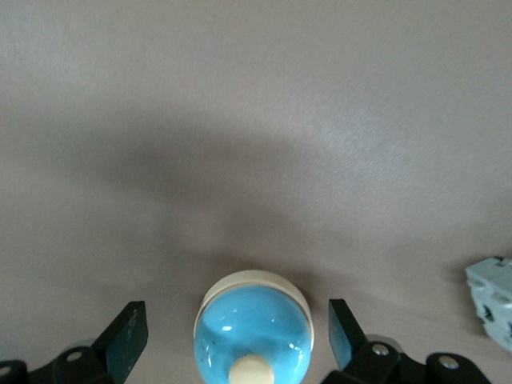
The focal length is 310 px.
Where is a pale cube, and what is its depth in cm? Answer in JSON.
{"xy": [492, 300], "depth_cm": 14.9}
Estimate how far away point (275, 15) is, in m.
0.151
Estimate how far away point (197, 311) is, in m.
0.173
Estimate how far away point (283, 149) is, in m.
0.160
